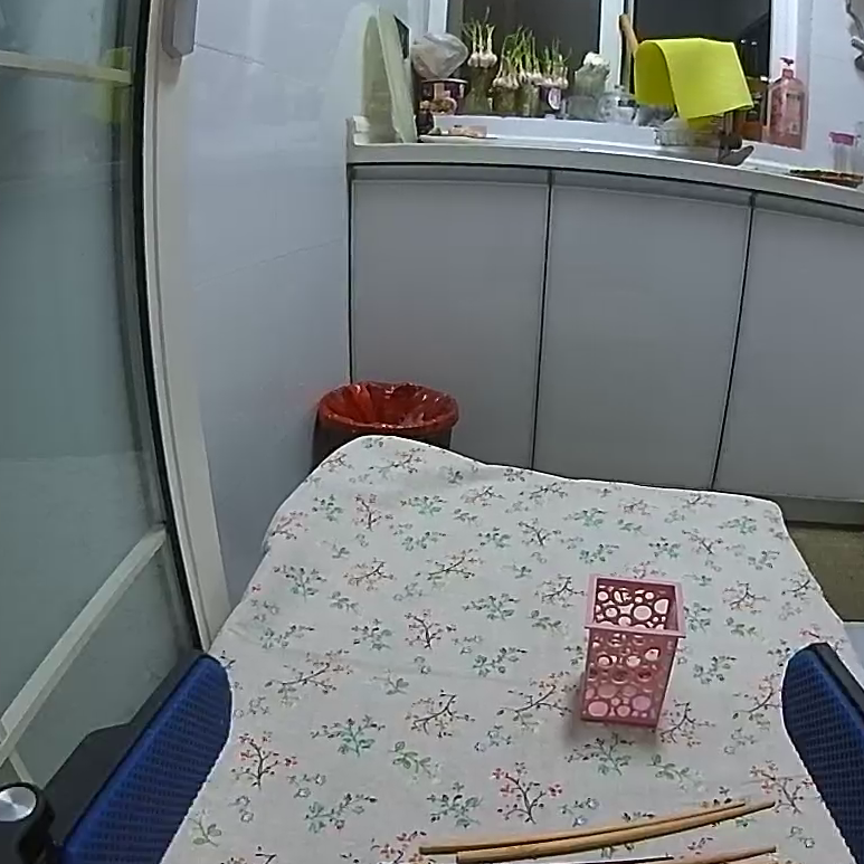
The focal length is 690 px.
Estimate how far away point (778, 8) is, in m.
1.581
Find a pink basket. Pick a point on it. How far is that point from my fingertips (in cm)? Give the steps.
Where the fingertips would meet: at (508, 646), depth ≈ 13.1 cm
Pink basket: at (641, 643), depth ≈ 50.0 cm
Forward = object depth - fingertip depth = 50.0 - 13.1 = 36.9 cm
Right of the fingertips ≈ 9.9 cm
Down from the fingertips ≈ 9.8 cm
Total distance = sqrt(forward^2 + right^2 + down^2) = sqrt(36.9^2 + 9.9^2 + 9.8^2) = 39.4 cm
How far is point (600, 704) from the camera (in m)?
0.532
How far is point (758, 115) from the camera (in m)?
1.654
